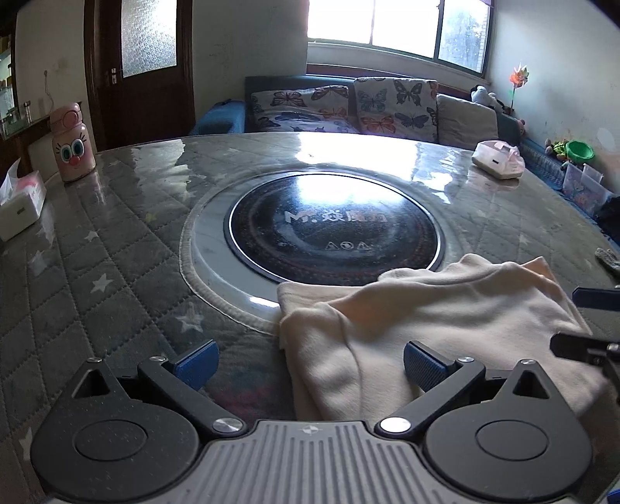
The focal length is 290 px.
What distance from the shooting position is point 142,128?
1.731m

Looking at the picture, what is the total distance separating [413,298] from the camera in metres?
0.186

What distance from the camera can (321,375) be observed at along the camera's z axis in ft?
0.462

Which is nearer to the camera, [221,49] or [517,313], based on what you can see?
[517,313]

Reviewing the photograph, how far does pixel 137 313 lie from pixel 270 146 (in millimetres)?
383

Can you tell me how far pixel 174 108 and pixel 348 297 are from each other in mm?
2199

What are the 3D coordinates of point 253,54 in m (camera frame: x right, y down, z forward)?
(-0.381, -1.421, 1.454)

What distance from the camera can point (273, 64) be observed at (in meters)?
1.524

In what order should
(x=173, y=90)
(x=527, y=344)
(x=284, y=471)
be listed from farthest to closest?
(x=173, y=90) → (x=527, y=344) → (x=284, y=471)

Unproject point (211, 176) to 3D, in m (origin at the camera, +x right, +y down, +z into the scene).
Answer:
(-0.140, -0.134, 0.367)

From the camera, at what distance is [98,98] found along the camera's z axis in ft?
4.599

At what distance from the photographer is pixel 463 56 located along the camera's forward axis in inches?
81.96

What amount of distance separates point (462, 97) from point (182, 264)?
9.315ft

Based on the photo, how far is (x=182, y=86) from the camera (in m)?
1.597

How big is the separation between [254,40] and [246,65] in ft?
0.630

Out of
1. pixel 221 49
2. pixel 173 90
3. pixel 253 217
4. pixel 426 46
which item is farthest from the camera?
pixel 426 46

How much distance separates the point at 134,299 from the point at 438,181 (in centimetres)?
43.5

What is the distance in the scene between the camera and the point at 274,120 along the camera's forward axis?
145.6 cm

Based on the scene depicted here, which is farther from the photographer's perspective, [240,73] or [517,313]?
[240,73]

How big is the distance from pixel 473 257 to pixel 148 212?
34.5 centimetres

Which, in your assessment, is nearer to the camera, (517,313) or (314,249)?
(517,313)

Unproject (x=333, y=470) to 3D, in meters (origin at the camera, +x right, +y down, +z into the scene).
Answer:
(0.004, 0.037, 0.045)

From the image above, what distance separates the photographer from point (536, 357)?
0.148 metres
